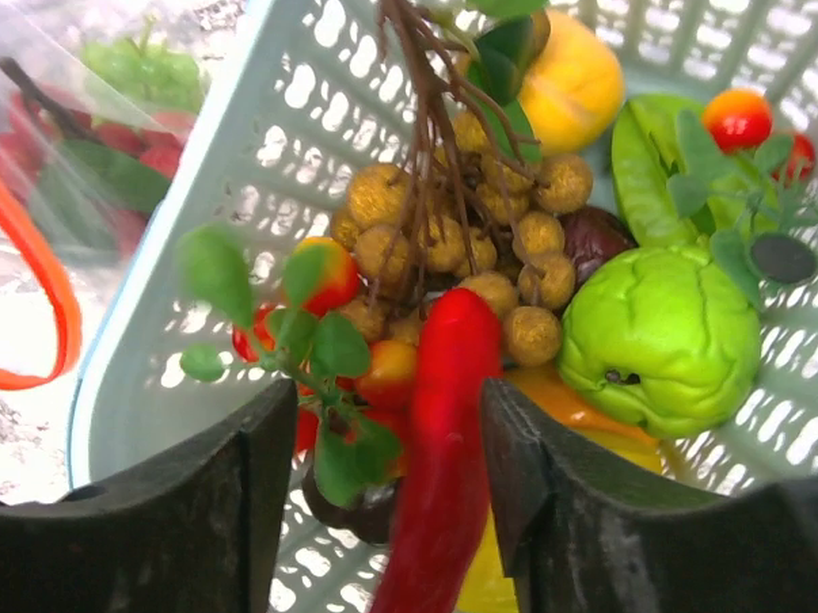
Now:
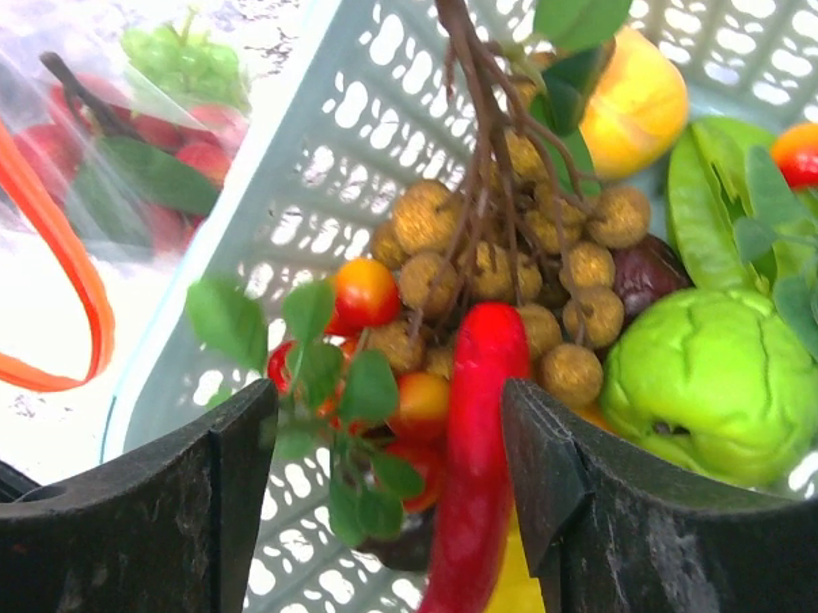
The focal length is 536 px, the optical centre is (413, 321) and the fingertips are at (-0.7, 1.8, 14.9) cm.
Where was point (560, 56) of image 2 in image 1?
[492, 25]
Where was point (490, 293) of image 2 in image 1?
[445, 263]
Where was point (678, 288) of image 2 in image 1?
[625, 249]
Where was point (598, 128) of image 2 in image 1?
[539, 106]
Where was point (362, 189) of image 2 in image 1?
[318, 171]
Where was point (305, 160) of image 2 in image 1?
[258, 140]
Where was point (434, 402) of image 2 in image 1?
[400, 369]
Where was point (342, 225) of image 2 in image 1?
[301, 208]
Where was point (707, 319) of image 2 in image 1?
[649, 270]
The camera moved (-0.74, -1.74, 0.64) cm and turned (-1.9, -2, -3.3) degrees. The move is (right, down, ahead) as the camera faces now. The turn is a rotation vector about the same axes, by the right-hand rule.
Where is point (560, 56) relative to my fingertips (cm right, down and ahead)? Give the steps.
In image 1: (492, 25)
Lens distortion: small
Without the rotation = (492, 25) rotated by (1.9, 2, 3.3) degrees = (531, 5)
Disparity in y = 5 - 56 = -51 px
Pixels from centre = 5 - 321 = -316 px
Depth = (focal length · move down - pixels from centre · move ahead) / disparity = (536 · (-1.74) - (-316) · 0.64) / (-51) = (-932.64 - (-202.24)) / (-51) = -730.4 / (-51) = 14.3 cm
Right of the camera = (x - centre x) · depth / focal length = (560 - 413) · 14.3 / 536 = 3.9 cm
Down from the camera = (y - centre y) · depth / focal length = (56 - 321) · 14.3 / 536 = -7.1 cm
From the fingertips = (right, down, depth) - fingertips = (3.9, -7.1, 14.3) - (-0.7, 1.8, 14.9) = (4.6, -8.9, -0.6) cm
Between the fingers? no
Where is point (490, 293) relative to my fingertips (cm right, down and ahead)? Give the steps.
In image 1: (445, 263)
Lens distortion: small
Without the rotation = (445, 263) rotated by (1.9, 2, 3.3) degrees = (468, 247)
Disparity in y = 247 - 293 = -46 px
Pixels from centre = 247 - 321 = -74 px
Depth = (focal length · move down - pixels from centre · move ahead) / disparity = (536 · (-1.74) - (-74) · 0.64) / (-46) = (-932.64 - (-47.36)) / (-46) = -885.28 / (-46) = 19.2 cm
Right of the camera = (x - centre x) · depth / focal length = (490 - 413) · 19.2 / 536 = 2.8 cm
Down from the camera = (y - centre y) · depth / focal length = (293 - 321) · 19.2 / 536 = -1.0 cm
From the fingertips = (right, down, depth) - fingertips = (2.8, -1.0, 19.2) - (-0.7, 1.8, 14.9) = (3.5, -2.8, 4.3) cm
Between the fingers? no
